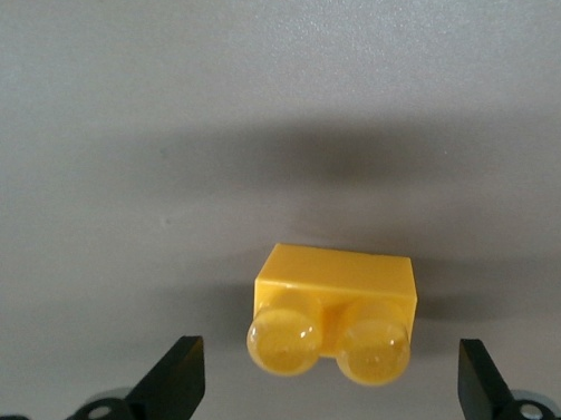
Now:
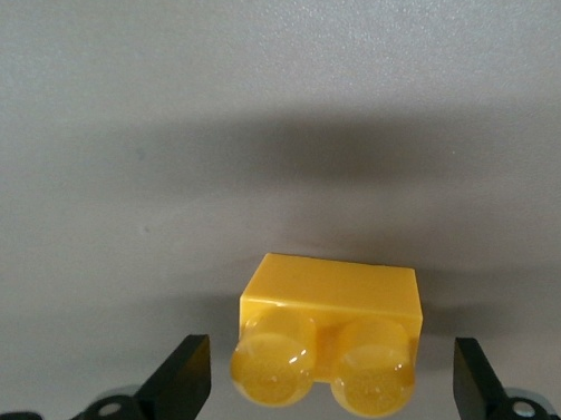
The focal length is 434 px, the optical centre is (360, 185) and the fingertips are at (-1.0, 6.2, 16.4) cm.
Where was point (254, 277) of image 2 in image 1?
[266, 264]
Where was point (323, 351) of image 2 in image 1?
[328, 328]
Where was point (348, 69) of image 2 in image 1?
[351, 78]
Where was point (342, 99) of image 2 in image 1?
[346, 104]
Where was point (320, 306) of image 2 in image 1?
[326, 288]
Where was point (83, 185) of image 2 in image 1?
[111, 181]
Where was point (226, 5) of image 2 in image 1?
[243, 20]
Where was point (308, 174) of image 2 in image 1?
[314, 172]
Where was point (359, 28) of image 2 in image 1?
[361, 41]
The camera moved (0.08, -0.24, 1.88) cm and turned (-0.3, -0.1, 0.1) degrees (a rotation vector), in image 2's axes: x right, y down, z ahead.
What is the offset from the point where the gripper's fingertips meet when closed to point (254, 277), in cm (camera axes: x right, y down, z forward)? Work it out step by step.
In image 1: (266, 264)
Lens distortion: small
With the camera's turn undone = (266, 264) rotated by (0.3, 0.1, -0.1) degrees = (267, 262)
Disparity in y = 262 − 277 = -15 px
Pixels from centre = 262 − 185 = 77 px
Depth = (focal length × move down − pixels from centre × move ahead) / disparity = (434 × (-0.24) − 77 × 1.88) / (-15) = (-104.16 − 144.76) / (-15) = -248.92 / (-15) = 16.6 cm
Right of the camera = (x − centre x) × depth / focal length = (254 − 360) × 16.6 / 434 = -4.1 cm
Down from the camera = (y − centre y) × depth / focal length = (277 − 185) × 16.6 / 434 = 3.5 cm
From the fingertips = (right, down, depth) − fingertips = (-4.1, 3.5, 16.6) − (-1.0, 6.2, 16.4) = (-3.1, -2.7, 0.2) cm
Between the fingers? no
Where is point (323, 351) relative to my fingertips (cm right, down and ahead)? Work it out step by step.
In image 1: (328, 328)
Lens distortion: small
With the camera's turn undone = (328, 328) rotated by (0.3, 0.1, -0.1) degrees = (329, 326)
Disparity in y = 326 − 351 = -25 px
Pixels from centre = 326 − 185 = 141 px
Depth = (focal length × move down − pixels from centre × move ahead) / disparity = (434 × (-0.24) − 141 × 1.88) / (-25) = (-104.16 − 265.08) / (-25) = -369.24 / (-25) = 14.8 cm
Right of the camera = (x − centre x) × depth / focal length = (323 − 360) × 14.8 / 434 = -1.3 cm
Down from the camera = (y − centre y) × depth / focal length = (351 − 185) × 14.8 / 434 = 5.7 cm
From the fingertips = (right, down, depth) − fingertips = (-1.3, 5.7, 14.8) − (-1.0, 6.2, 16.4) = (-0.3, -0.5, -1.6) cm
Between the fingers? yes
